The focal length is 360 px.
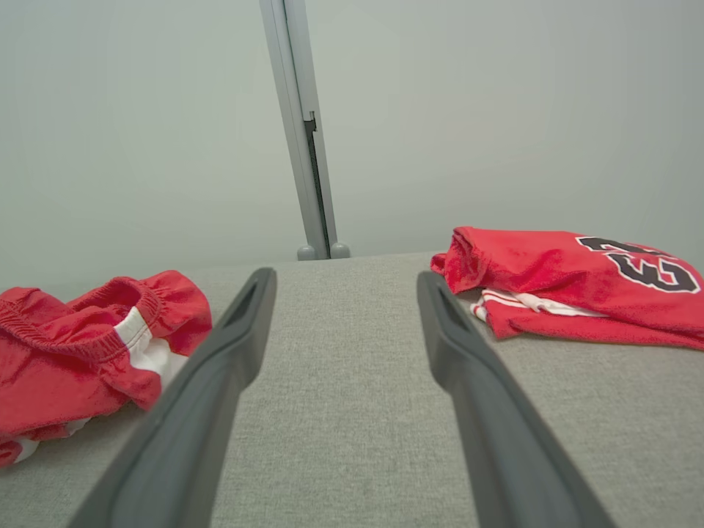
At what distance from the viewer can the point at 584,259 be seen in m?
0.29

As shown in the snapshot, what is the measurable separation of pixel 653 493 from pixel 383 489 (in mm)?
141

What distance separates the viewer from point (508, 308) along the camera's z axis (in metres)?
0.29

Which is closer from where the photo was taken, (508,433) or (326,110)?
(508,433)

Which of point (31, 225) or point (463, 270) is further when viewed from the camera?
point (31, 225)

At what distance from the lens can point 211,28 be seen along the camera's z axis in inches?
21.78

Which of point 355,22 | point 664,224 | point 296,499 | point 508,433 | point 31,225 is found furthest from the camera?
point 31,225

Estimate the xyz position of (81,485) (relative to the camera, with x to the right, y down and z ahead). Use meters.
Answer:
(-0.165, 0.136, 0.211)

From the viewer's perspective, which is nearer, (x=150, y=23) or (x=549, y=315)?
(x=549, y=315)

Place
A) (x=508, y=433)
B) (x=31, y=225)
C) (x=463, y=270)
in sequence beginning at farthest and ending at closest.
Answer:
(x=31, y=225) → (x=463, y=270) → (x=508, y=433)

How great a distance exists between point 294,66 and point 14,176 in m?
0.63

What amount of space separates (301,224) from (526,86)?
0.46 metres

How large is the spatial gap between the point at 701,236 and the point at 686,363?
61.0 cm

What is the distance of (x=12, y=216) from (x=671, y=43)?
1.28 m

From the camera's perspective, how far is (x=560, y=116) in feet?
1.91

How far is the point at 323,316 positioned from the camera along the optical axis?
33.1 centimetres

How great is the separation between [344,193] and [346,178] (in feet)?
0.10

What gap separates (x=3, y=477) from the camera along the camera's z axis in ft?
0.72

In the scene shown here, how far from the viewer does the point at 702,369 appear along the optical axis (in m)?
0.24

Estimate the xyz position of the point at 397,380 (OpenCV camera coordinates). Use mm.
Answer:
(32, 83, 257)

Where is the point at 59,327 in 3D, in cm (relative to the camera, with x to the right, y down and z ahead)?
(-19.3, 4.2, 23.0)

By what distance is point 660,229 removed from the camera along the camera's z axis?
66.2 cm

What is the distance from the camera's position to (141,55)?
579 mm
